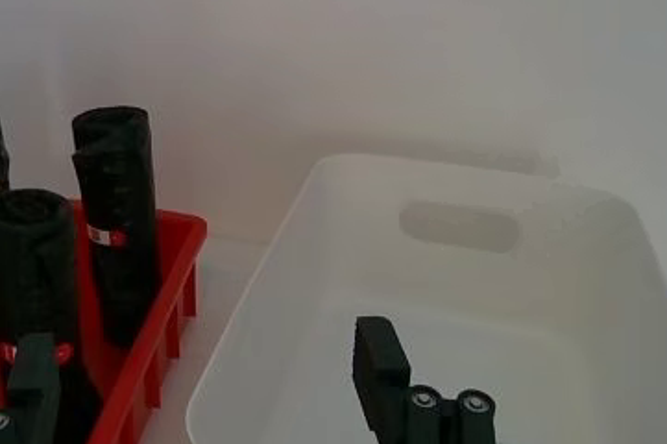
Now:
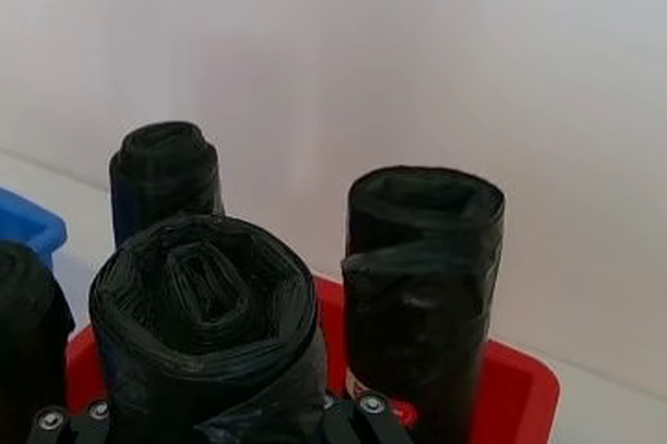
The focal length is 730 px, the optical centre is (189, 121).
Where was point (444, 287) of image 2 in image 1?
[124, 160]
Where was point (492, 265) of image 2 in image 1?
[145, 146]
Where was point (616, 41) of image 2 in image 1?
[222, 40]
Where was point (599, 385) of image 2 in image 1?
[253, 249]
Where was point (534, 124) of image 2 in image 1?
[191, 94]
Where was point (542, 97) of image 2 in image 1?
[192, 77]
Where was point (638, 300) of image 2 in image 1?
[263, 191]
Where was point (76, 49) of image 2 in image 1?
out of view
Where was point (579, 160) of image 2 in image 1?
[217, 112]
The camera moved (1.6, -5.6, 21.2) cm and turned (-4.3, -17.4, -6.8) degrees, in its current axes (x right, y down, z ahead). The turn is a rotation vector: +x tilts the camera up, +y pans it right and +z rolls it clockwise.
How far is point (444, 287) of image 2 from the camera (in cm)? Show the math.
Match in image 1: (124, 160)
Lens distortion: small
Without the rotation = (124, 160) rotated by (4.3, 17.4, 6.8) degrees = (347, 110)
Disparity in y = 110 − 287 = -177 px
Pixels from centre = 110 − 121 = -11 px
Depth = (focal length × move down − pixels from centre × move ahead) / disparity = (730 × (-5.6) − (-11) × 21.2) / (-177) = (-4088 − (-233.2)) / (-177) = -3854.8 / (-177) = 21.8 cm
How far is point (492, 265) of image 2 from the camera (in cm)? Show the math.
Match in image 1: (145, 146)
Lens distortion: small
Without the rotation = (145, 146) rotated by (4.3, 17.4, 6.8) degrees = (371, 99)
Disparity in y = 99 − 265 = -166 px
Pixels from centre = 99 − 121 = -22 px
Depth = (focal length × move down − pixels from centre × move ahead) / disparity = (730 × (-5.6) − (-22) × 21.2) / (-166) = (-4088 − (-466.4)) / (-166) = -3621.6 / (-166) = 21.8 cm
